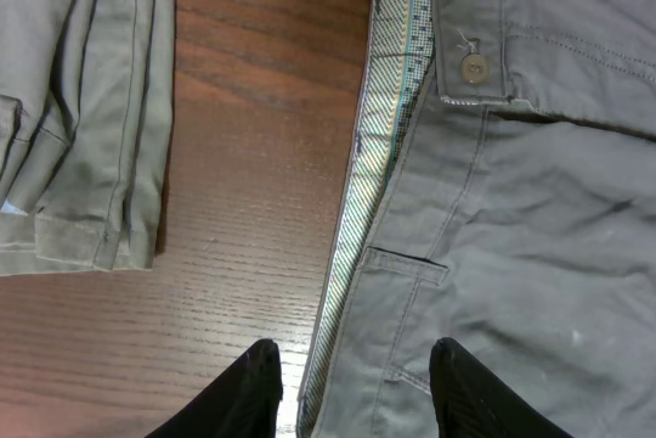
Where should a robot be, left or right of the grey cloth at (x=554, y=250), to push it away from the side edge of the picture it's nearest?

right

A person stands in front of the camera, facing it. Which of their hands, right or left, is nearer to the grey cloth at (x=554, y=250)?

left

